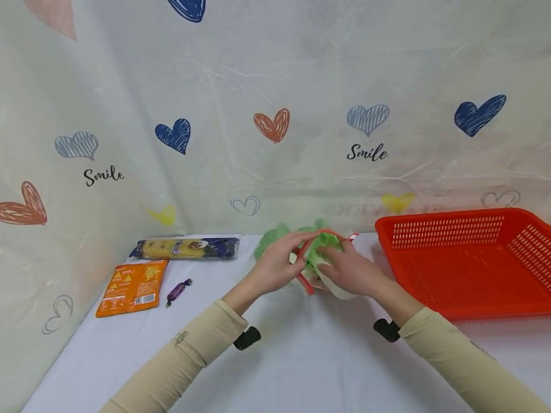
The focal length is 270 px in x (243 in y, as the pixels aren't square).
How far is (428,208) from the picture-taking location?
665 millimetres

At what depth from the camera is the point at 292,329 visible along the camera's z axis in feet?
1.73

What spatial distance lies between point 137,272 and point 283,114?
54.2 centimetres

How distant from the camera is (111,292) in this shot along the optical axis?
64.2cm

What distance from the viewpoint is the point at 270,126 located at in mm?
570

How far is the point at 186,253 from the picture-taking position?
0.71 m

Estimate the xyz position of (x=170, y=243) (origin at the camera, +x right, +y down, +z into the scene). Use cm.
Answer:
(-28.1, 11.0, 73.5)

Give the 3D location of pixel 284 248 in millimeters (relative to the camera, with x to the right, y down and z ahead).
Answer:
(15, 72, 417)

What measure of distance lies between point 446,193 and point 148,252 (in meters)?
0.77

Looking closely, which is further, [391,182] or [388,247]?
[391,182]

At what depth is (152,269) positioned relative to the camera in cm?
68.1

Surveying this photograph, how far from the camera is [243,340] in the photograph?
430 mm

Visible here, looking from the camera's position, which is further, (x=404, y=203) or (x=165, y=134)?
(x=404, y=203)

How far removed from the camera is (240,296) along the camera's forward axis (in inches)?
15.18

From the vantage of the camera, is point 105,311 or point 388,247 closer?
point 388,247

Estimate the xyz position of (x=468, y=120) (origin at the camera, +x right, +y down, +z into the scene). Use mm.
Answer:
(376, -185, 511)

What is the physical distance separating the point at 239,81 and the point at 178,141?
0.651 feet

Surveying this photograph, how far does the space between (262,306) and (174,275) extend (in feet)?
0.81

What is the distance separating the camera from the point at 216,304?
15.11 inches

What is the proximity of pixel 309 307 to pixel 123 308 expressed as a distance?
1.341 feet

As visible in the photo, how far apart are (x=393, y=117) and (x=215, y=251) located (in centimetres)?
53.0
